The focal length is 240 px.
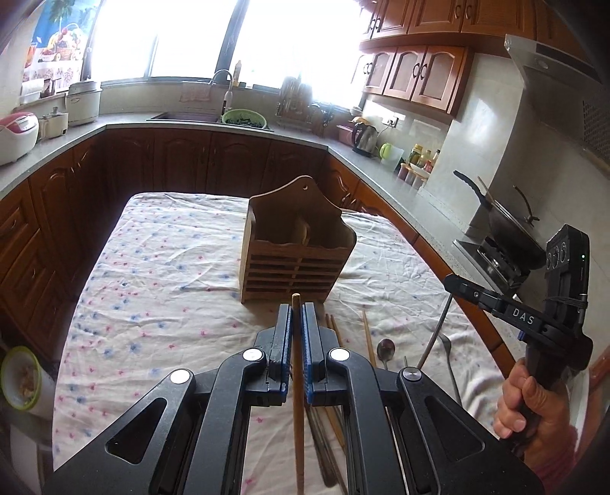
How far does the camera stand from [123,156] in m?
1.076

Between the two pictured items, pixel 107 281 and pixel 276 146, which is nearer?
pixel 107 281

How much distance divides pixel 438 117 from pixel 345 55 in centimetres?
115.0

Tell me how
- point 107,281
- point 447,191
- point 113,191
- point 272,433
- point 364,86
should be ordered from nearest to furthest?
point 272,433 < point 107,281 < point 447,191 < point 113,191 < point 364,86

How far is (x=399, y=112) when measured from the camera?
4.766 feet

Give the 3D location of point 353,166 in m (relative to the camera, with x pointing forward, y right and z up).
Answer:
(1.101, 0.302, 0.415)

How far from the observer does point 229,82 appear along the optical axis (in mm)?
1410

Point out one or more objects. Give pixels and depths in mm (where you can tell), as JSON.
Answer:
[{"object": "U-shaped kitchen counter", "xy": [300, 135], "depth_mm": 1443}, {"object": "metal handle", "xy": [435, 335]}, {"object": "spoon", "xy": [385, 350], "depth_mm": 318}, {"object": "cloth-covered table", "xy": [160, 274], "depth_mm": 336}, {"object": "kettle", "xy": [365, 138], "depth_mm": 1444}, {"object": "sink", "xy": [187, 115]}]

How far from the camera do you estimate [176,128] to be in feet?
3.570

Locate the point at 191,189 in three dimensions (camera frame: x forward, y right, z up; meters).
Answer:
(1.362, -0.643, 0.381)

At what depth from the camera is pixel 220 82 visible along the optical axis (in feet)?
4.613

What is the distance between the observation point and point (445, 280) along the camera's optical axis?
19.6 cm

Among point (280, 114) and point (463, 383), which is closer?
point (463, 383)

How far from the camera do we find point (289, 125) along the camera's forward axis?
62.51 inches

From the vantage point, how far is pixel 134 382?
0.640 ft

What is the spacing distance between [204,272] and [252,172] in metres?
1.146

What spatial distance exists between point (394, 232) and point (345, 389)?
70.4 centimetres

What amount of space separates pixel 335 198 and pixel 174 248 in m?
1.025
